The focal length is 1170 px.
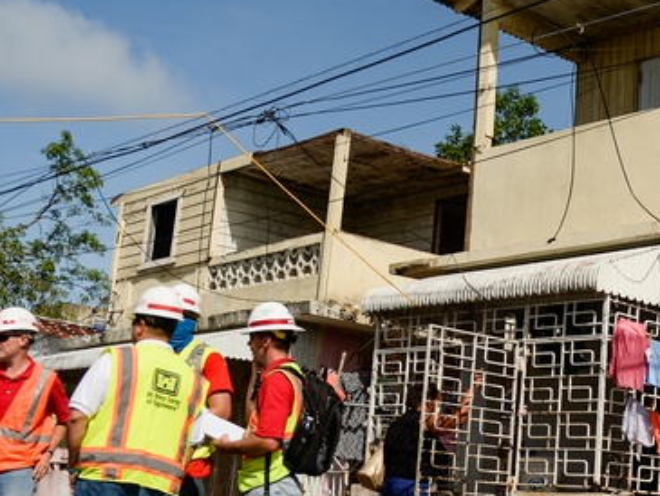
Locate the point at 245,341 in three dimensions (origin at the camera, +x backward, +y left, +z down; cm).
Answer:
(-1641, 110, 126)

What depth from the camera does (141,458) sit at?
5.75 meters

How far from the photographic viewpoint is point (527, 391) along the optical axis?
11.1 m

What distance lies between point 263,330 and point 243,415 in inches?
439

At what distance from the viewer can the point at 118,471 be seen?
572cm

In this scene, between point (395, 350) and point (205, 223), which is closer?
point (395, 350)

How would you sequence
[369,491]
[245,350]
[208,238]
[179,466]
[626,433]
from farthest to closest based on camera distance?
[208,238], [245,350], [369,491], [626,433], [179,466]

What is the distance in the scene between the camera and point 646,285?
976cm

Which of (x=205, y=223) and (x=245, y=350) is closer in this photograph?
(x=245, y=350)

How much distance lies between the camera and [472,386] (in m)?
10.8

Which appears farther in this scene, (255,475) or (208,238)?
(208,238)

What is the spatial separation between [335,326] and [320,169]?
340cm

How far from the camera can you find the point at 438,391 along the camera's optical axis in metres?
10.7

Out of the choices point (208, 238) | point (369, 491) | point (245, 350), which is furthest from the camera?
point (208, 238)

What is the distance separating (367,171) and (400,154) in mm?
1243

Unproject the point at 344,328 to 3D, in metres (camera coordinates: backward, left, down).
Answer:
(-16.71, -0.23, 1.13)

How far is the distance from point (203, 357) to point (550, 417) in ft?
19.9

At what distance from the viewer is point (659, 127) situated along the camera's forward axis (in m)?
10.8

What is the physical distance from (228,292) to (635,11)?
9188 millimetres

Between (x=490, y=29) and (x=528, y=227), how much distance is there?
8.78 ft

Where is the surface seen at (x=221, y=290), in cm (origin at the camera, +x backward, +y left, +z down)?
(-1931, 166, 67)

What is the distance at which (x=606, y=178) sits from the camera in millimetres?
11239

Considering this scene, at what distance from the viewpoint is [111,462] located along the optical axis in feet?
18.8
